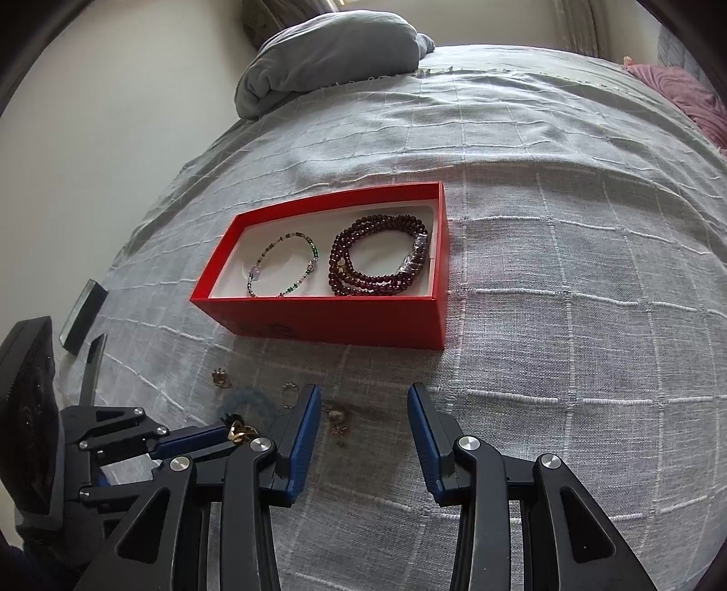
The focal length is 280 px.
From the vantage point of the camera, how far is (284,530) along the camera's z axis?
0.137 meters

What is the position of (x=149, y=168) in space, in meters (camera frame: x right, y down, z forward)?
(-1.118, -0.787, 0.967)

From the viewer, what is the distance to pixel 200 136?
118.1 centimetres

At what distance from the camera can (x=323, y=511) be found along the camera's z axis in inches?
5.45

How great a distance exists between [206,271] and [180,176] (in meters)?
0.775

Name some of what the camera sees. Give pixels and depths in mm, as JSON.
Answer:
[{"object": "brown earring", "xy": [336, 416], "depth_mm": 165}]

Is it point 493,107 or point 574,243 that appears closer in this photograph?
point 574,243

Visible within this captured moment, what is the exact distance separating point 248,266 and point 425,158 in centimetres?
20.2

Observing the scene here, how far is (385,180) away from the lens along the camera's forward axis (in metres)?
0.262

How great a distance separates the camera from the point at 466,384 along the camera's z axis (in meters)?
0.148

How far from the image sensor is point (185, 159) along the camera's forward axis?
3.776 feet

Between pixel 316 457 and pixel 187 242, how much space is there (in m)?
0.399

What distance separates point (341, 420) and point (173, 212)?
611 millimetres

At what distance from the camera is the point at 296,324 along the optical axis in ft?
0.582

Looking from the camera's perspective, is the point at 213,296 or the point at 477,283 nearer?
the point at 477,283

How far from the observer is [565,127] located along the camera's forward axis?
23.4 cm

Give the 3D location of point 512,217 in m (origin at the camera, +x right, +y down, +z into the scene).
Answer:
(0.117, -0.082, 0.190)
